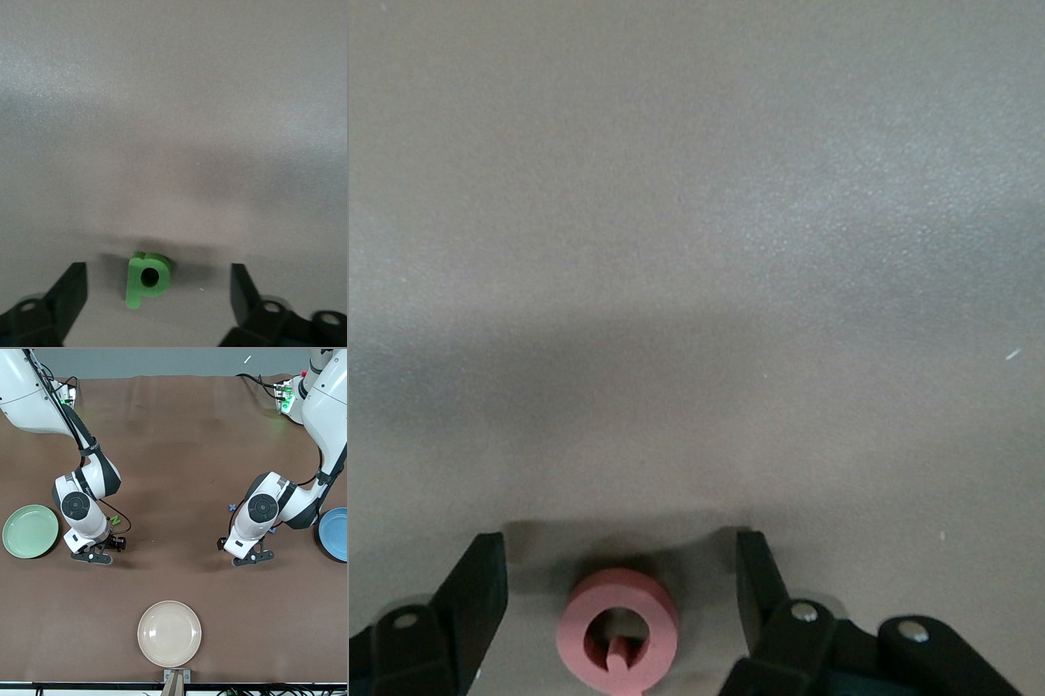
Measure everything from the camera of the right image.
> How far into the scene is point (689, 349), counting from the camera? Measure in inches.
Approx. 6.0in.
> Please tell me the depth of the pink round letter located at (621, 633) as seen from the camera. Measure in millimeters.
Approx. 158mm.
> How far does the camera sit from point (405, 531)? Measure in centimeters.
Approx. 15.3cm.
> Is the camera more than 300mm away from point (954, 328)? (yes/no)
No.
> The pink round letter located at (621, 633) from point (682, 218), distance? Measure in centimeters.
Approx. 11.7cm.
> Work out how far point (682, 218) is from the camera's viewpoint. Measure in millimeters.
Approx. 148mm.
